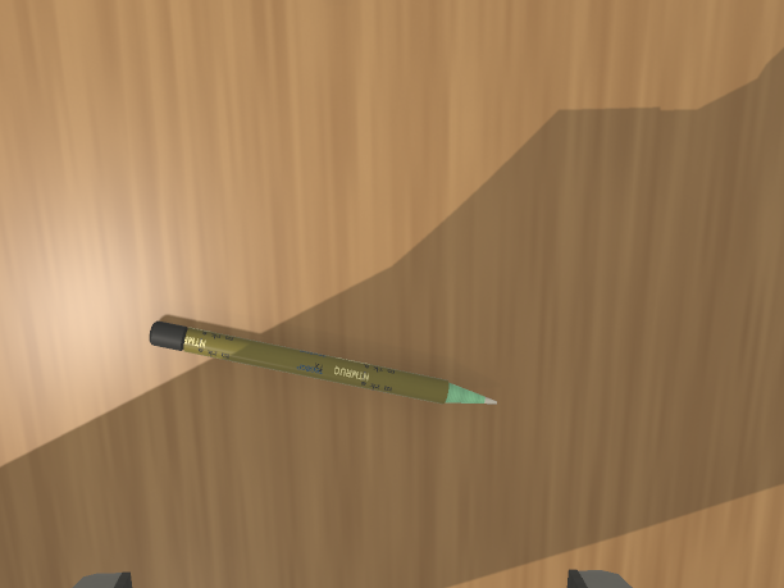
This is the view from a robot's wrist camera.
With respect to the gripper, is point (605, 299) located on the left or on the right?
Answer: right
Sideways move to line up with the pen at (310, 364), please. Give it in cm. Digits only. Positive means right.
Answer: -1.1
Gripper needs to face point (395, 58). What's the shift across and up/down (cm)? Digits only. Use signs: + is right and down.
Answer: 1.4, -10.0
